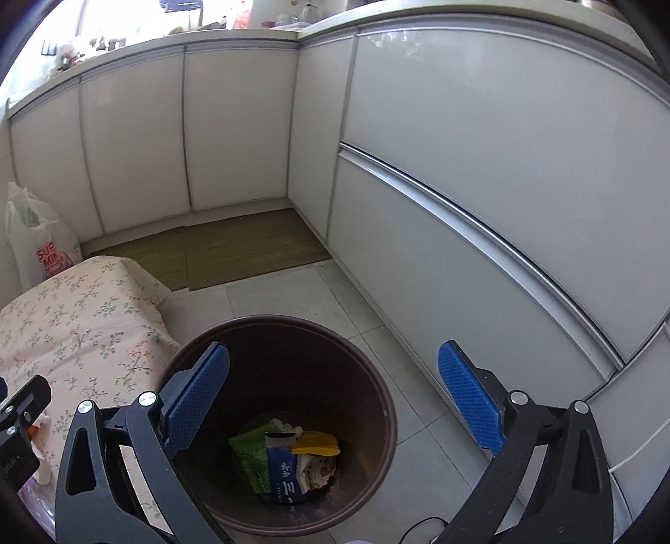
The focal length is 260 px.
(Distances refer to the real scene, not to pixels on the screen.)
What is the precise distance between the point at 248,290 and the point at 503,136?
0.717m

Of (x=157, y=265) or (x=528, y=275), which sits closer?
(x=528, y=275)

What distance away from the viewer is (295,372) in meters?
0.367

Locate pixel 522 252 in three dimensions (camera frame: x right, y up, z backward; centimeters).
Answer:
(24.5, 2.8, -27.2)

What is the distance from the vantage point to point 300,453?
0.334 m

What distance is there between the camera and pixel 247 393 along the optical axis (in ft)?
1.253

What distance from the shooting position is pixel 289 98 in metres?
0.783

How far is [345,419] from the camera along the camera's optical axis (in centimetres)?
35.0

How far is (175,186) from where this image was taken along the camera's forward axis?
0.787m

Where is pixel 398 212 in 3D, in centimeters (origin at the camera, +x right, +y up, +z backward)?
(12.2, 11.7, -48.3)

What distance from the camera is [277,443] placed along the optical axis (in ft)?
1.198

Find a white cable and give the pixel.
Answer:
(635, 452)

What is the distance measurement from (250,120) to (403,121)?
63.0cm

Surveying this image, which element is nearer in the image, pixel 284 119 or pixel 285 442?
pixel 285 442

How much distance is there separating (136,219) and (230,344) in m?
0.849

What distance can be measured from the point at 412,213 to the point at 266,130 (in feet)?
2.270

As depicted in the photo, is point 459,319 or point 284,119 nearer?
point 459,319

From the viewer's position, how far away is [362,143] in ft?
1.717
